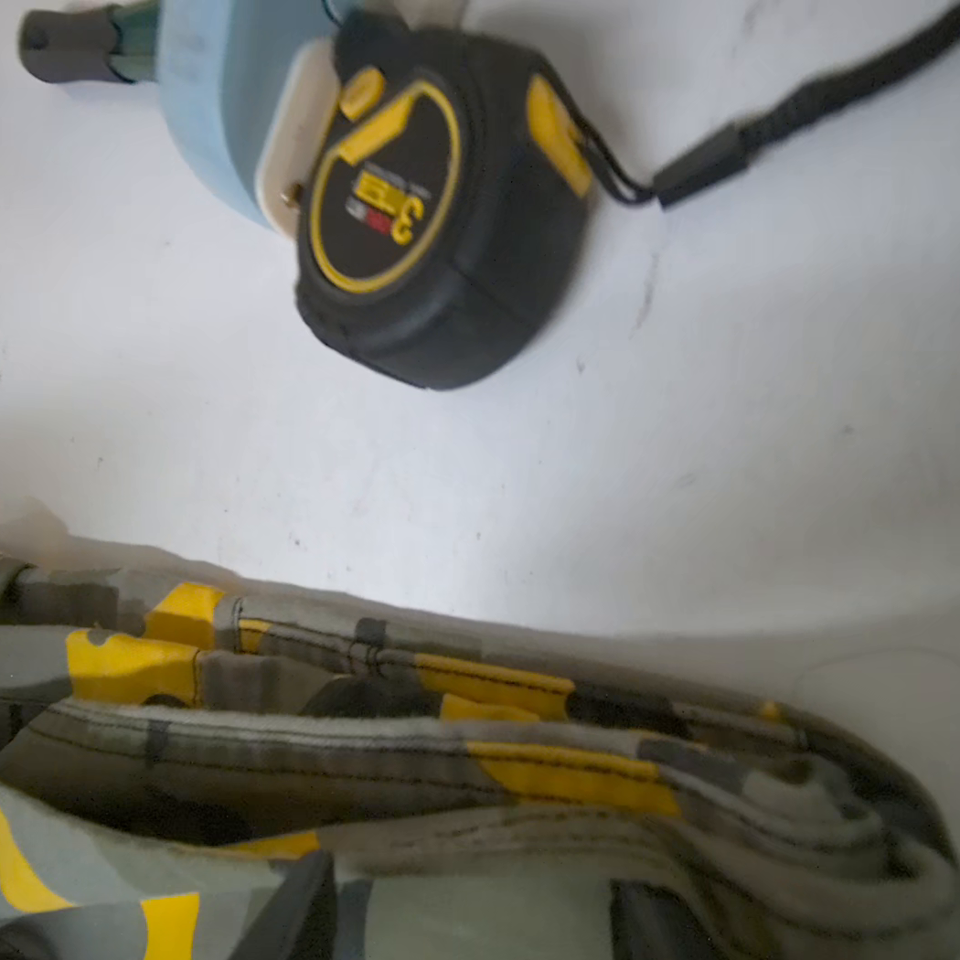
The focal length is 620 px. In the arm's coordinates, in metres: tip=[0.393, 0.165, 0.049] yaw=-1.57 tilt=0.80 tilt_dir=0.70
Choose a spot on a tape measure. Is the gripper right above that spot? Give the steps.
Tape measure: at (431, 208)
Going straight down, the gripper lands at: (563, 815)
Offset right in the image ~ -0.006 m
Offset up in the image ~ 0.106 m
Image right, in the arm's axes = (cos(yaw), sin(yaw)) = (cos(-1.57), sin(-1.57)) = (0.001, -1.000)
Image up, in the arm's axes = (-sin(yaw), cos(yaw)) = (1.000, 0.001)
Move = offset right * image right + offset up * image up = -0.006 * (0.001, -1.000) + 0.106 * (1.000, 0.001) = (0.106, 0.006) m
Goal = tip + move = (0.393, 0.165) + (0.106, 0.006) = (0.499, 0.171) m
Distance to move = sqrt(0.106**2 + 0.006**2) = 0.106 m
Lined up (within 0.02 m)? 0.106 >= 0.02, so no
